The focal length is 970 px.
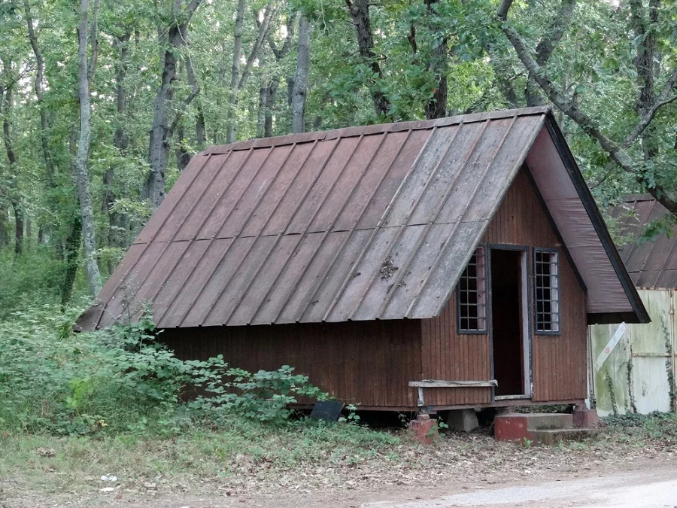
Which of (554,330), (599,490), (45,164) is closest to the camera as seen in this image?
(599,490)

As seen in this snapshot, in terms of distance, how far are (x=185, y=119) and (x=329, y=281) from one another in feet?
64.4

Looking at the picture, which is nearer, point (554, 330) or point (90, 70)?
point (554, 330)

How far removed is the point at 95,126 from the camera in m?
32.0

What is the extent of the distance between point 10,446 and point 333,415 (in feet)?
15.5

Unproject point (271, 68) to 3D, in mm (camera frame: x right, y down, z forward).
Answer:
(-2595, -7134, 37219)

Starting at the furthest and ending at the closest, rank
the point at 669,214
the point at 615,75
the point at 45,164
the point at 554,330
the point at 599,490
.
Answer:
the point at 45,164 → the point at 615,75 → the point at 669,214 → the point at 554,330 → the point at 599,490

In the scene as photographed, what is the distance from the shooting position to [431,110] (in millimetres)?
23203

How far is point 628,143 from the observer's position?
58.3 ft

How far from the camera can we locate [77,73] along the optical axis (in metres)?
31.0

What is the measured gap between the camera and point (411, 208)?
1437 centimetres

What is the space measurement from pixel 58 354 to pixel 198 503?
233 inches

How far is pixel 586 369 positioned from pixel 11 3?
12089mm

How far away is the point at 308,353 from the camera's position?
581 inches

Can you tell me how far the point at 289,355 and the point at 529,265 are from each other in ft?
13.6

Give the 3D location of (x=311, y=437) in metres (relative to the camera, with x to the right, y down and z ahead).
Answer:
(-0.37, 2.46, 12.94)

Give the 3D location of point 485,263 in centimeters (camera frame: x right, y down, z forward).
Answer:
(224, 14, 1472)

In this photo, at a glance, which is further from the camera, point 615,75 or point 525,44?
point 615,75

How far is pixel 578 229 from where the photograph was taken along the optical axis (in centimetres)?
1586

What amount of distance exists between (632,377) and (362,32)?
1085 cm

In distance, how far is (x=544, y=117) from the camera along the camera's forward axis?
47.7ft

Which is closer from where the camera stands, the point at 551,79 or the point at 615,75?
the point at 551,79

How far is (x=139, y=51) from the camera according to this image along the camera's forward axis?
96.6ft
